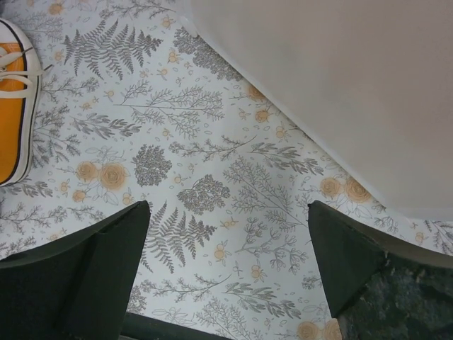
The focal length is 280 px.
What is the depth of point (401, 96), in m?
0.203
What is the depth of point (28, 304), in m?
0.061
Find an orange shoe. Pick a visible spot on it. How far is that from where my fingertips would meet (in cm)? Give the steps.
Where the fingertips would meet: at (227, 208), depth ≈ 14.9 cm
Orange shoe: at (21, 71), depth ≈ 39.0 cm
Ahead = object depth - fingertip depth = 39.0 - 14.9 = 24.1 cm
Right of the fingertips ≈ -29.5 cm
Down from the fingertips ≈ -16.4 cm
Total distance = √(ahead² + right² + down²) = √(24.1² + (-29.5)² + (-16.4)²) = 41.5 cm
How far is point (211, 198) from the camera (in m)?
0.400
